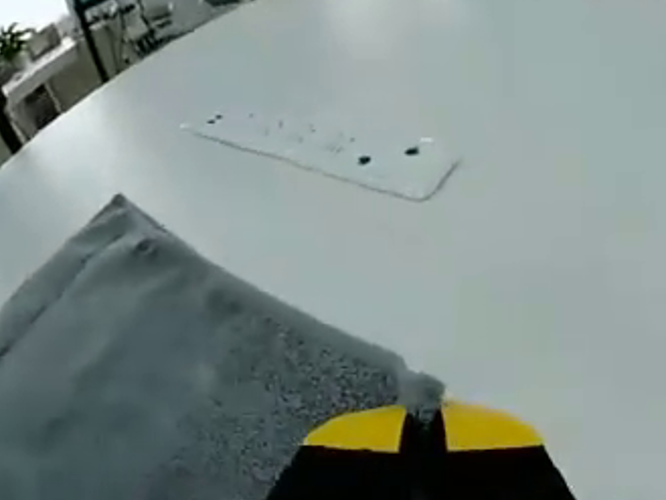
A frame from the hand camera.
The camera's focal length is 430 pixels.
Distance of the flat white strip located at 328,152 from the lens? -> 31.6 centimeters
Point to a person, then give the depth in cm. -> I don't see the person anywhere in the frame.
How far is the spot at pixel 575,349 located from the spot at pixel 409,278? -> 9.0 centimeters
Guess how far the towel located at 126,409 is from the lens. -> 19.9 centimeters
